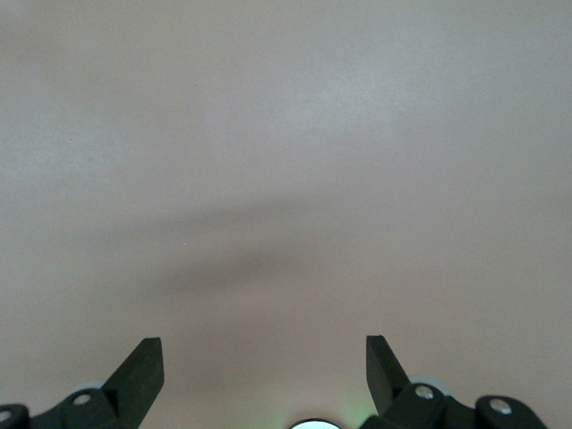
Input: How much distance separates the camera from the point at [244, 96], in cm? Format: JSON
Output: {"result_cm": 57.5}
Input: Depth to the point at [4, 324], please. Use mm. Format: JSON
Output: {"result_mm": 676}
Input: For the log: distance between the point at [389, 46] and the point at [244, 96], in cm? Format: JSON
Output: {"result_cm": 24.6}
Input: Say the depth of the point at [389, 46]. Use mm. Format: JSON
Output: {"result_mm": 549}
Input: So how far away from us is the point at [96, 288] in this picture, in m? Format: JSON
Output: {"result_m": 0.651}
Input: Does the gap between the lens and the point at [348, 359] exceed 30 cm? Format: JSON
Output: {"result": true}
